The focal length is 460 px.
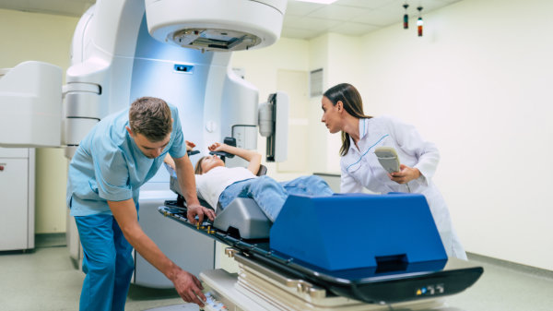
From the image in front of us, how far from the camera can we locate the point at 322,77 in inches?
203

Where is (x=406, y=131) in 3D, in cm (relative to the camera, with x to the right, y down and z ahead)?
(44, -8, 154)

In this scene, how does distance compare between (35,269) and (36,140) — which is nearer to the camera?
(36,140)

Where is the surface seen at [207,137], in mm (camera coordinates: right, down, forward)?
(-374, -101, 2486)

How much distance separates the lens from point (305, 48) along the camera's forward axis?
543cm

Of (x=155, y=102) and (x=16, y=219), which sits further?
(x=16, y=219)

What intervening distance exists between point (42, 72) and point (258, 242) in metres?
1.43

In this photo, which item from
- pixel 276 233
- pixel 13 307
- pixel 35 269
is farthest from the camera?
pixel 35 269

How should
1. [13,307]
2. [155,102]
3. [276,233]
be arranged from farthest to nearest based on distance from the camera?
[13,307] > [155,102] > [276,233]

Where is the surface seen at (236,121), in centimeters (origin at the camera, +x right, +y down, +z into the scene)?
(-22, -19, 254)

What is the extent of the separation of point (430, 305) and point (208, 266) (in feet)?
5.28

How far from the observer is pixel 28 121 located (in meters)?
2.03

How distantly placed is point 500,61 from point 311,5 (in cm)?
169

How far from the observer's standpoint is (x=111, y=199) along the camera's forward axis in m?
1.44

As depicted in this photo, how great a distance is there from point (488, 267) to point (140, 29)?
3078mm

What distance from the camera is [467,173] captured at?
12.7 ft

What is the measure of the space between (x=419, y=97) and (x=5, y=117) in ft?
11.6

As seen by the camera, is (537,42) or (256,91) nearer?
(256,91)

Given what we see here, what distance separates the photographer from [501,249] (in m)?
3.56

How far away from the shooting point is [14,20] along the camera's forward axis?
13.6ft

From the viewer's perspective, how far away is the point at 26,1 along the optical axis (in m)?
3.93

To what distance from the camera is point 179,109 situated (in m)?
2.41

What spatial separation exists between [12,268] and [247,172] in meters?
2.38
